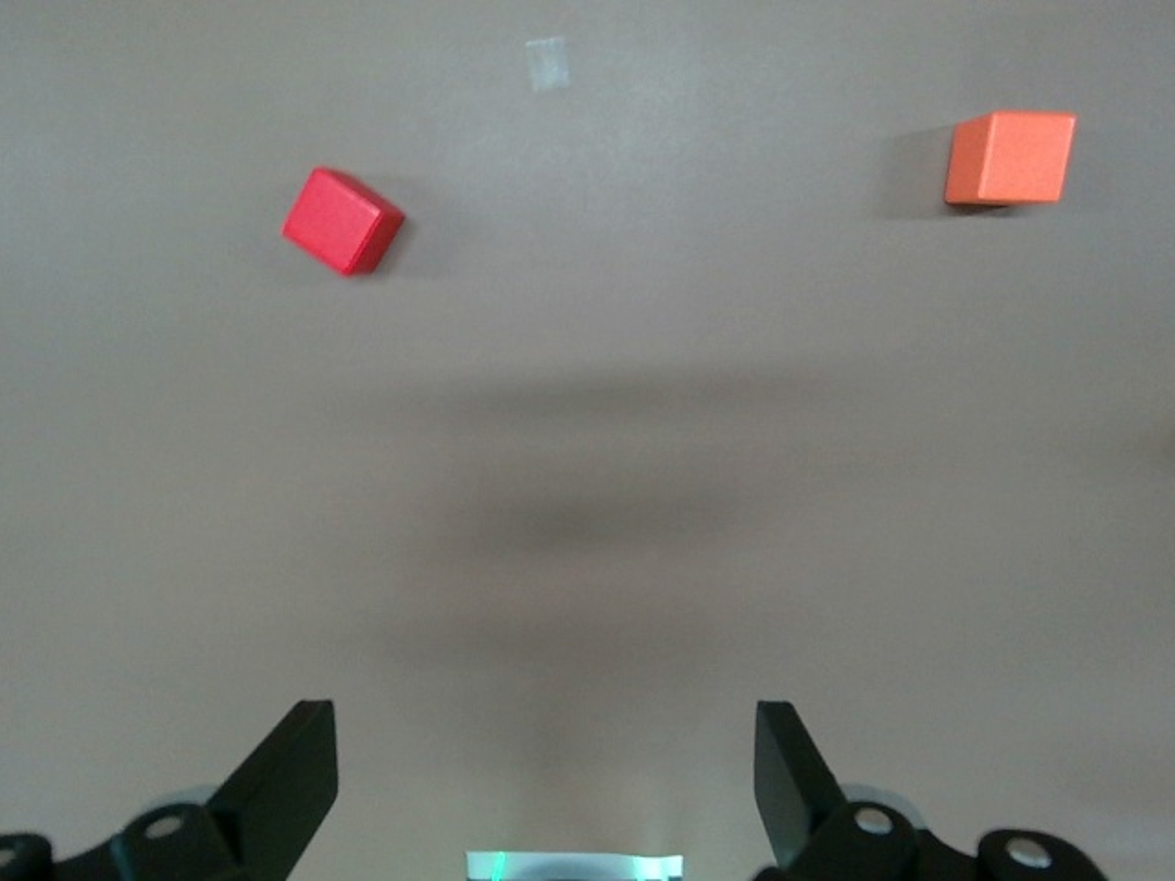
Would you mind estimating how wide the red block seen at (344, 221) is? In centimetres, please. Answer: Maybe 6.0 centimetres.
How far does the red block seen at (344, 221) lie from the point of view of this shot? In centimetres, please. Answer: Roughly 42.8 centimetres.
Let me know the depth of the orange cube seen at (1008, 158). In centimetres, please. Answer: Approximately 41.9 centimetres.
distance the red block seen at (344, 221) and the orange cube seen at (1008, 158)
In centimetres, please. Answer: I get 39.9 centimetres.
